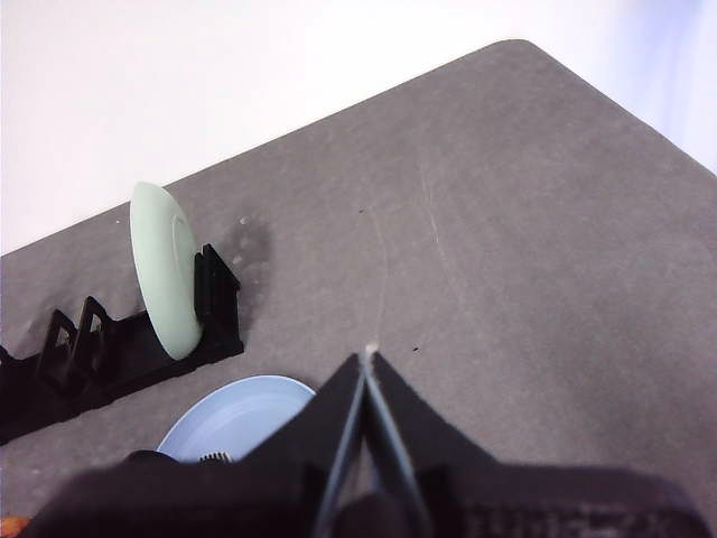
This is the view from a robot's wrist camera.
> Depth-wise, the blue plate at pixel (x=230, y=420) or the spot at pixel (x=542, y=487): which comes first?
The spot at pixel (x=542, y=487).
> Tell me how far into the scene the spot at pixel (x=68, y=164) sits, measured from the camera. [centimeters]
82.9 cm.
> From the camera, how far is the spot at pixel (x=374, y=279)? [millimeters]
598 mm.
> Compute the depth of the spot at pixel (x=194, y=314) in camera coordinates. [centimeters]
53.3 cm.
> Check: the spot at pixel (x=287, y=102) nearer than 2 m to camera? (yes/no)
Yes.
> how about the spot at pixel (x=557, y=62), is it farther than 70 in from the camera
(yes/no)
No.
